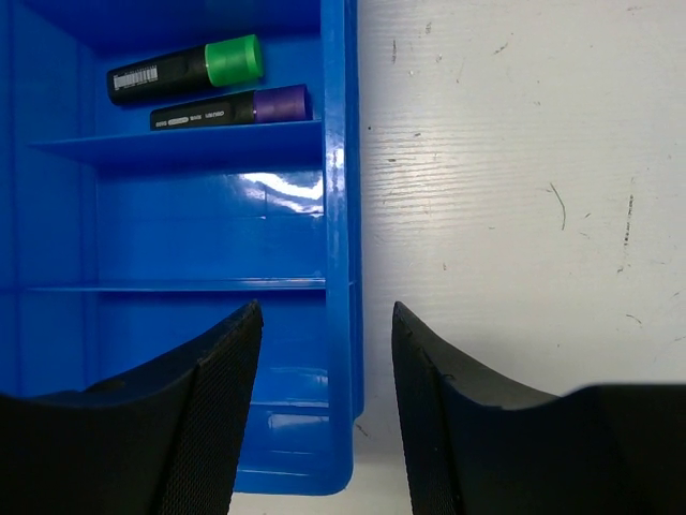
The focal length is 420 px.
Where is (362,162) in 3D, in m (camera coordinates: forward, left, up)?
(0.263, -0.012, 0.063)

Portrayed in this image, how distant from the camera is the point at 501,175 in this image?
25.1 centimetres

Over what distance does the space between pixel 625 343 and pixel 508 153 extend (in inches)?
5.10

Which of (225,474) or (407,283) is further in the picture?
(407,283)

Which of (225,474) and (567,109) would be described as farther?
(567,109)

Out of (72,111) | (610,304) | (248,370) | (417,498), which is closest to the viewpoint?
(417,498)

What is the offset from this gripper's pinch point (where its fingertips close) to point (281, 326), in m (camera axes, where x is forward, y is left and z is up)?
(0.119, 0.033, -0.023)

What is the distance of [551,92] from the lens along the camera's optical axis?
24.6 cm

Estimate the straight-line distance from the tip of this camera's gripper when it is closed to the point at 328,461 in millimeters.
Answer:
88

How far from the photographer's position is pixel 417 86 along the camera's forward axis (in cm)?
25.8

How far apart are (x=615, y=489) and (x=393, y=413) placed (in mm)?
241

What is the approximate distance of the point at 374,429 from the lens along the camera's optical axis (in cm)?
26.4

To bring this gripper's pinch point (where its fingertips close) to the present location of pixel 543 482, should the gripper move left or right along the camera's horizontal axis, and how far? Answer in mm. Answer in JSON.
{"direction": "right", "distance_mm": 28}

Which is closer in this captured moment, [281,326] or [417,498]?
[417,498]

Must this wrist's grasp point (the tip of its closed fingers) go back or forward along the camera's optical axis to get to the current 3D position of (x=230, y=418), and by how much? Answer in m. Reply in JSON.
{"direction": "back", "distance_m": 0.042}

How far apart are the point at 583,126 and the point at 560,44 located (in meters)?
0.050

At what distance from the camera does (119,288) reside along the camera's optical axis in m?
0.238

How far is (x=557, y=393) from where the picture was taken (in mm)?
246

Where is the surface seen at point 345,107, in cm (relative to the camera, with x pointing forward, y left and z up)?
(18.1, -0.1, 6.7)

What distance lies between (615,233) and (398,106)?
149 mm

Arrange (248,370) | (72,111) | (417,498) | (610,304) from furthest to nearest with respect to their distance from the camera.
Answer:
(72,111), (610,304), (248,370), (417,498)

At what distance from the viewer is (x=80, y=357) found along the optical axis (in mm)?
270

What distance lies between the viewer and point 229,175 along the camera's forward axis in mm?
273

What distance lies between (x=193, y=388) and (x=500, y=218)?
8.51 inches

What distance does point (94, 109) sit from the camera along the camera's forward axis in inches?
11.29

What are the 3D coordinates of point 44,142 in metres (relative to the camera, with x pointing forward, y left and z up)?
(0.233, 0.168, 0.068)

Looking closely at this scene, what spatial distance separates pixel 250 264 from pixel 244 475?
4.97 inches
